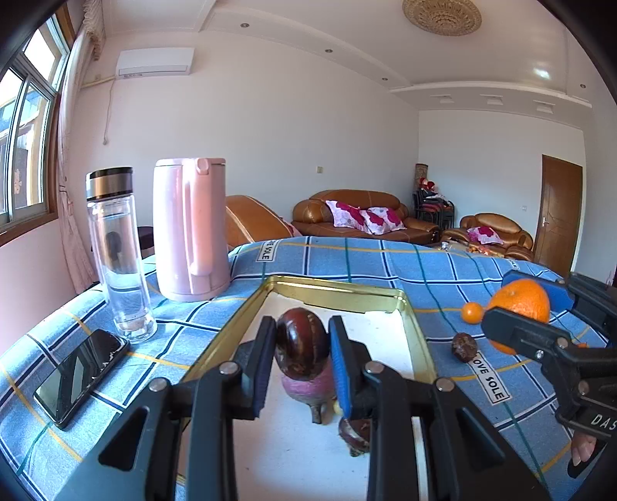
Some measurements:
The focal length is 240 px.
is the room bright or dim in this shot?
bright and evenly lit
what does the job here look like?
it looks like fruit is being moved between the table and a tray with grippers.
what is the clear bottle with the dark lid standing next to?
a pink jug
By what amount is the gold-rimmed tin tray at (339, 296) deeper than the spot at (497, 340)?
243 mm
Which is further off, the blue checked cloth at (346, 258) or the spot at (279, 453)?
the blue checked cloth at (346, 258)
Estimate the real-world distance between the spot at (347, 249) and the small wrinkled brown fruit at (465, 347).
296 mm
